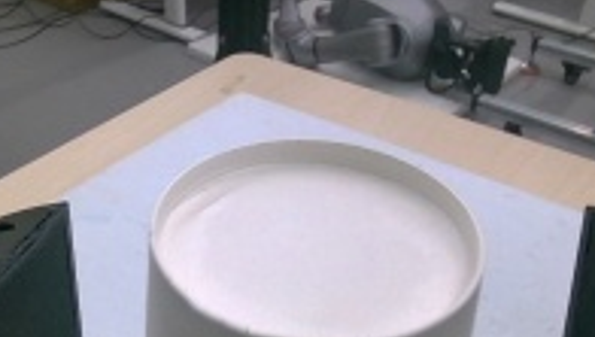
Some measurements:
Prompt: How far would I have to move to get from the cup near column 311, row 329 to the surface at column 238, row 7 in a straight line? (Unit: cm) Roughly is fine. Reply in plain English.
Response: Between the cup near column 311, row 329 and the surface at column 238, row 7, the distance is 135 centimeters.

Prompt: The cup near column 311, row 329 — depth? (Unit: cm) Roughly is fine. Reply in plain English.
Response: The distance from the camera to the cup near column 311, row 329 is 10 centimeters.

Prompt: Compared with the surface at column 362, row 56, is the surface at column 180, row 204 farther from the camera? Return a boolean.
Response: false

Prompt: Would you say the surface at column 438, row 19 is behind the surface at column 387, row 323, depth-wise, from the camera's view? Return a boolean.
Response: true

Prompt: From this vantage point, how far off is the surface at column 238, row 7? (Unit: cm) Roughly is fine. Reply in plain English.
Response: The range from the camera to the surface at column 238, row 7 is 140 centimeters.

